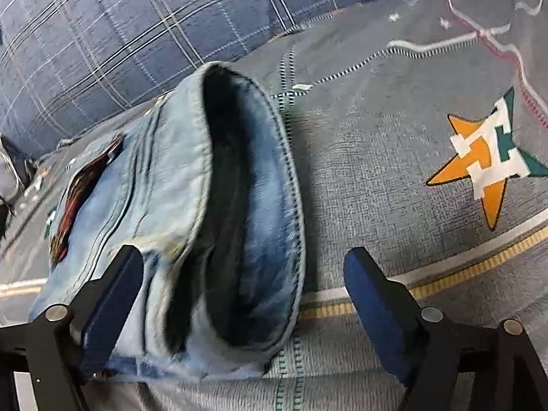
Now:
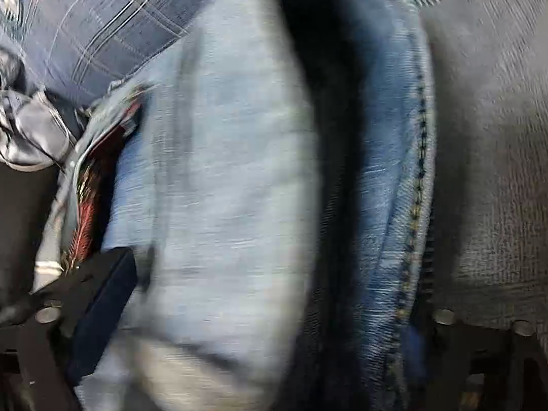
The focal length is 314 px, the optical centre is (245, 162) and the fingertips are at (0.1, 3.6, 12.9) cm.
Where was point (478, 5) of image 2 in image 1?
[331, 94]
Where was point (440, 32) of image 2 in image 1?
[303, 112]
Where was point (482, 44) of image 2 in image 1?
[329, 117]
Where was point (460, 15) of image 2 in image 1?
[318, 101]
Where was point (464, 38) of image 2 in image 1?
[318, 115]
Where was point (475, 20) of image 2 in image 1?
[327, 103]
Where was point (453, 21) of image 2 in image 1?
[313, 105]
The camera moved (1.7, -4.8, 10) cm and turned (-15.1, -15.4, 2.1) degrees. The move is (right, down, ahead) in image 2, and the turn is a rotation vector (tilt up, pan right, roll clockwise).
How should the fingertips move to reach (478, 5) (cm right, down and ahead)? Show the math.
Same point in image 1: (331, 94)
Lens distortion: too large to triangulate
Depth by eye ~ 11.6 cm
Right of the camera ~ 12.3 cm
Down from the camera ~ -8.3 cm
From the fingertips = (right, down, depth) - fingertips = (12.3, -8.3, 11.6) - (0.1, 3.6, 12.9) = (12.2, -11.9, -1.3) cm
Between the fingers? no
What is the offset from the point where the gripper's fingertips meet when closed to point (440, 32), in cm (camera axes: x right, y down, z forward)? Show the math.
Same point in image 1: (303, 112)
Lens distortion: too large to triangulate
Depth by eye ~ 12.8 cm
Right of the camera ~ 10.0 cm
Down from the camera ~ -6.7 cm
From the fingertips = (right, down, depth) - fingertips = (10.0, -6.7, 12.8) - (0.1, 3.6, 12.9) = (9.9, -10.3, -0.1) cm
Between the fingers? no
